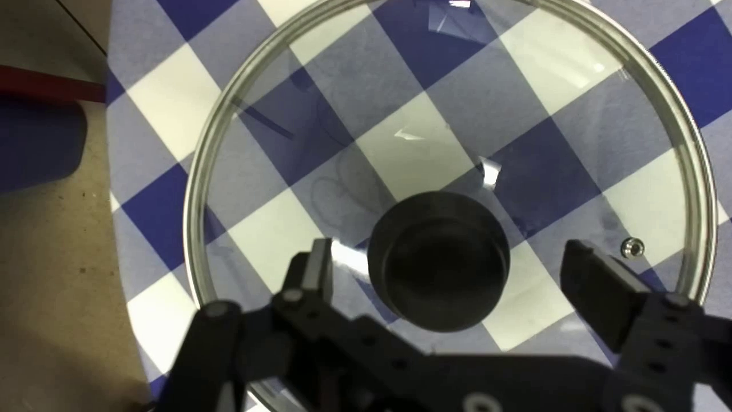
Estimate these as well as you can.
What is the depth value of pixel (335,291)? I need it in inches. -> 9
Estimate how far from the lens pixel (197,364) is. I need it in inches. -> 3
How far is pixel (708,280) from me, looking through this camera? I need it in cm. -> 20
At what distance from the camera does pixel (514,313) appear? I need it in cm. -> 21
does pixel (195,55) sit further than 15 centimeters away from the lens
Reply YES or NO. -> YES.
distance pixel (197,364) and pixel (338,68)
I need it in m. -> 0.15
